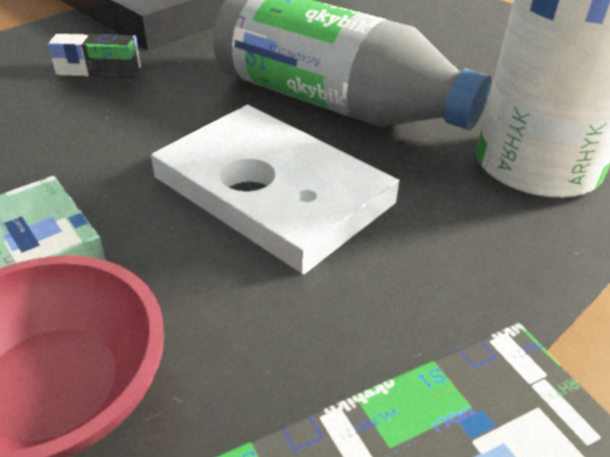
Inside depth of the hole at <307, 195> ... 0.005 m
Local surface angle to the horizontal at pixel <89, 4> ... 90 deg
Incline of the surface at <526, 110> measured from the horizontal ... 90 deg
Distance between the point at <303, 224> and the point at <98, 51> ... 0.212 m
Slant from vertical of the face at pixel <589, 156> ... 0 deg
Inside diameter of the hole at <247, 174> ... 0.028 m
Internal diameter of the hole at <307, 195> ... 0.010 m
